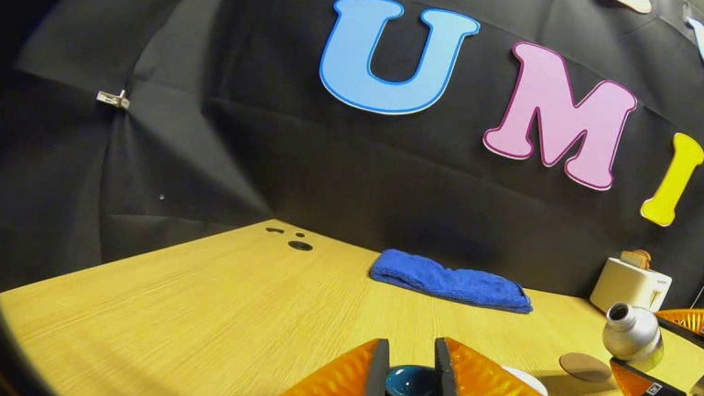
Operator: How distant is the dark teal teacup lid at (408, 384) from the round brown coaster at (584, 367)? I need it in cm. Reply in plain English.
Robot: distance from the round brown coaster at (584, 367) to the dark teal teacup lid at (408, 384) is roughly 39.6 cm
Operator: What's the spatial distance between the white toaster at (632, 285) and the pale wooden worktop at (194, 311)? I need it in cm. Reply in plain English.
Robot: The real-world distance between the white toaster at (632, 285) and the pale wooden worktop at (194, 311) is approximately 88.8 cm.
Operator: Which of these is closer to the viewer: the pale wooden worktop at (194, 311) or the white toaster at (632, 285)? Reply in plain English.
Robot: Of the pale wooden worktop at (194, 311) and the white toaster at (632, 285), the lower depth value goes to the pale wooden worktop.
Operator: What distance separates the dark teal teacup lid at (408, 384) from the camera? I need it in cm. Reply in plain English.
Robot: Judging by eye, the dark teal teacup lid at (408, 384) is 9.4 cm from the camera.
